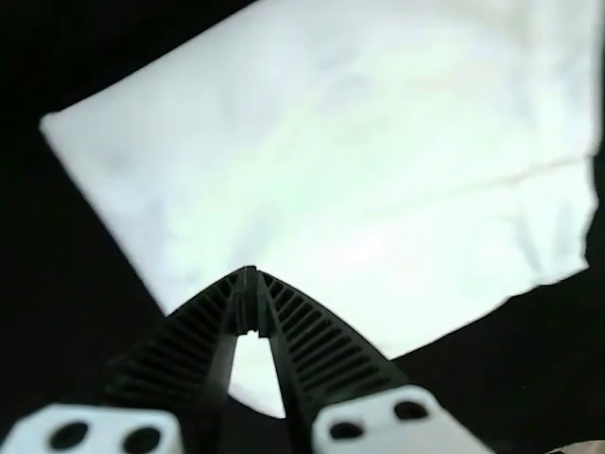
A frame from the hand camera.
1. Would you say pixel [207, 24] is behind pixel [270, 265], depth-wise, from the camera's view?
no
2. How far back from pixel [167, 334] is pixel [91, 237] along the optical axis? (in mm)
by 97 millimeters
3. Give the depth of pixel [180, 187] relative to the camera. (in mm)
I'd estimate 189 millimeters.
4. I want to know how far pixel [57, 301] is from the camera. (in mm)
205 millimeters.
5. distance from pixel [207, 24] to pixel [180, 187]? (in mm)
My estimate is 67 millimeters.
6. How far into the scene is pixel [50, 225], counting from the camera? (in mm)
192 millimeters.
7. distance pixel [57, 301] and pixel [50, 225]
(in mm)
About 38 millimeters.
